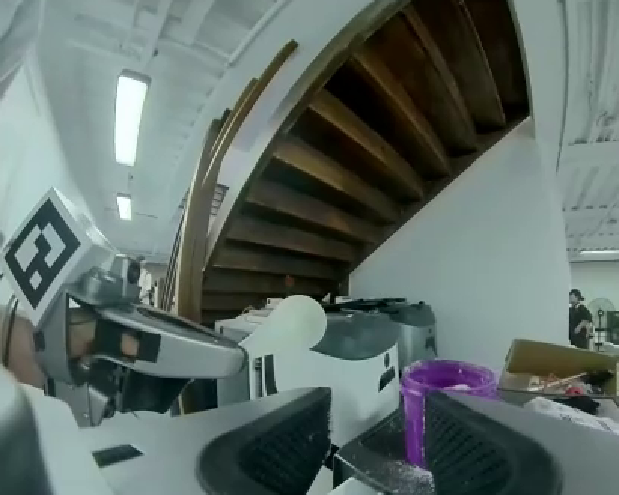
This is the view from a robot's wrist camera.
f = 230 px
A string stretched from the spot at column 350, row 161 to the white scoop seen at column 286, row 325 would measure 133.6 cm.
A string stretched from the spot at column 523, row 130 to the spot at column 536, row 167 would measure 33.1 cm.
A string stretched from the spot at column 414, row 327 to the spot at column 404, row 92 would measure 131.5 cm.
A string stretched from the spot at column 213, row 256 to the spot at column 530, row 218 would measure 217.5 cm.
The range from the camera to the white scoop seen at column 286, row 325 is 19.0 cm.
The scene depth at the spot at column 530, row 218 is 111.5 cm.
